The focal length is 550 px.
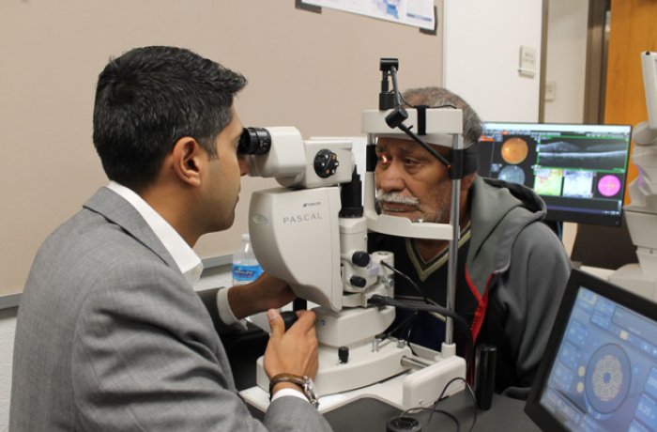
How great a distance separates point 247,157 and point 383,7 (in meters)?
1.39

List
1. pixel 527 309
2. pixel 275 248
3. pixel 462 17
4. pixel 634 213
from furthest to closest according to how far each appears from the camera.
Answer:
pixel 462 17 → pixel 634 213 → pixel 527 309 → pixel 275 248

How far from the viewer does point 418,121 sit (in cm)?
105

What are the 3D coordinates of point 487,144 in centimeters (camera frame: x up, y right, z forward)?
(30, 67, 233)

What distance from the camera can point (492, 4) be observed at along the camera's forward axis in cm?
275

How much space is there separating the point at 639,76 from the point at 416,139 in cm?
339

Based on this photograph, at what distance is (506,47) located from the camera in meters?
2.88

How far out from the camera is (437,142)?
1.12 metres

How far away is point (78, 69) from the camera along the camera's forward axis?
4.55 feet

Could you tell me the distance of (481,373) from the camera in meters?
1.01

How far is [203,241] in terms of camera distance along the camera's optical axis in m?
1.68

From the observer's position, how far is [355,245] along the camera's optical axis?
1.07 m

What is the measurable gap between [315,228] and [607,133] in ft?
5.07

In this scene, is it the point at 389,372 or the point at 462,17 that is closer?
the point at 389,372

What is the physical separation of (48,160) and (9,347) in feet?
1.55

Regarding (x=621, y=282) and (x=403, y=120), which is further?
(x=621, y=282)

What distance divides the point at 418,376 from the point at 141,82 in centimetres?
68

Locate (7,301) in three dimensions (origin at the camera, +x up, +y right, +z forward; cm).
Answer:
(-21, -77, 132)

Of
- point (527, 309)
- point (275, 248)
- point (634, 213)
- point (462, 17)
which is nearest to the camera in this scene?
point (275, 248)

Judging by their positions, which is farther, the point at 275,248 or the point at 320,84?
the point at 320,84

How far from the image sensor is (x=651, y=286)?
1.86m

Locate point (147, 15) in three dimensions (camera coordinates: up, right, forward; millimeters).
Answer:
(543, -489, 1493)

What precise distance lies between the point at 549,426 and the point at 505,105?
7.89 feet
